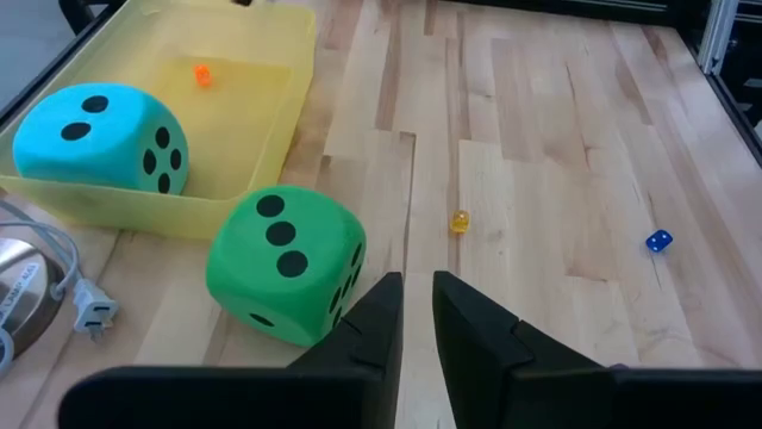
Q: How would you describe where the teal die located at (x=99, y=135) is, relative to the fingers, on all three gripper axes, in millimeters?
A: 199 millimetres to the left; 21 millimetres up; 159 millimetres forward
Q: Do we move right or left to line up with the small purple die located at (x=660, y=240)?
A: Right
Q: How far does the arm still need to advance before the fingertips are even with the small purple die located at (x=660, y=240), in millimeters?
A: 199 millimetres
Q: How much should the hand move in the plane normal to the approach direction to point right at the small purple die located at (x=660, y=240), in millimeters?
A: 220 millimetres to the right; 71 millimetres down
